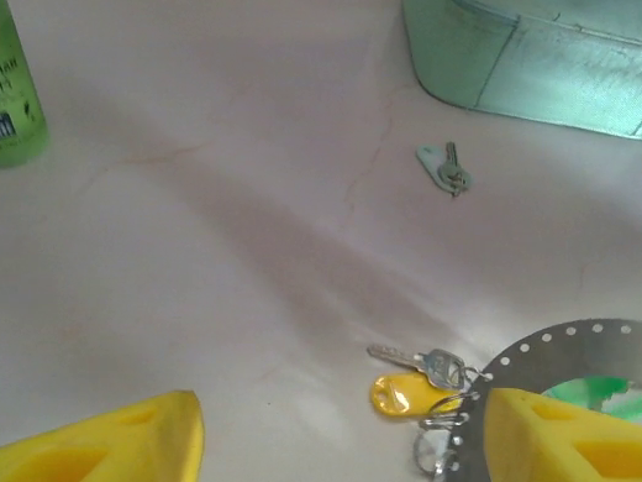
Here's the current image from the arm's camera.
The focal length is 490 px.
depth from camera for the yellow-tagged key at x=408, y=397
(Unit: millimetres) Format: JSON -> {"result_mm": 247}
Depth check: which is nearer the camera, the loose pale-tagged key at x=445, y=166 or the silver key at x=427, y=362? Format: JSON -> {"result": "silver key"}
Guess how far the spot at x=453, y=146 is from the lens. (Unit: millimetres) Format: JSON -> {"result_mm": 381}
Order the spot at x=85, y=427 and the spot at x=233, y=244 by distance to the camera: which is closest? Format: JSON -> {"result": "spot at x=85, y=427"}
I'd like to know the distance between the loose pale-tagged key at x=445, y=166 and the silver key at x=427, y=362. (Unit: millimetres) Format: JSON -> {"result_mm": 160}
